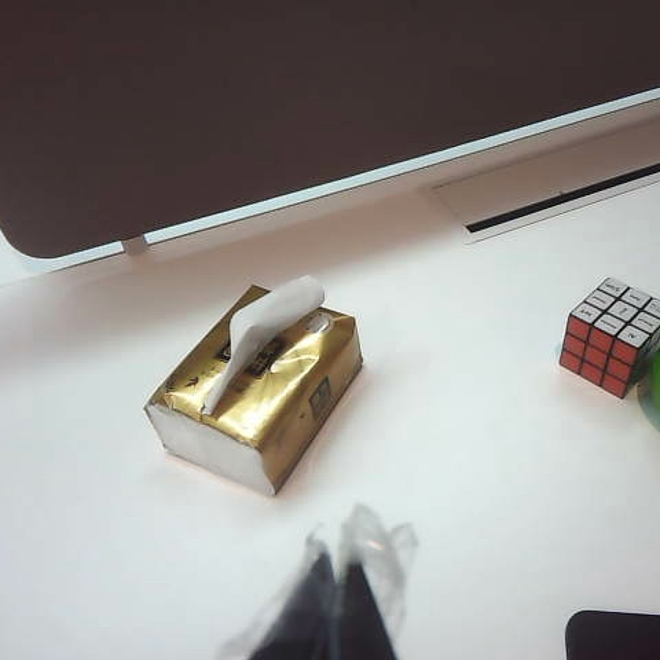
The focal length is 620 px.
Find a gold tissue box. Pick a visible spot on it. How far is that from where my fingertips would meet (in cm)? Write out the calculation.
Where the fingertips would meet: at (335, 581), depth ~ 9.5 cm
Gold tissue box: at (277, 404), depth ~ 42.3 cm
Ahead = object depth - fingertip depth = 42.3 - 9.5 = 32.8 cm
Right of the fingertips ~ -7.2 cm
Down from the fingertips ~ 1.2 cm
Straight-line distance = sqrt(ahead**2 + right**2 + down**2) = sqrt(32.8**2 + (-7.2)**2 + 1.2**2) = 33.6 cm
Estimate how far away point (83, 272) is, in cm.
62.6
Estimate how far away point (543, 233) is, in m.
0.635
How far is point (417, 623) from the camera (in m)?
0.376
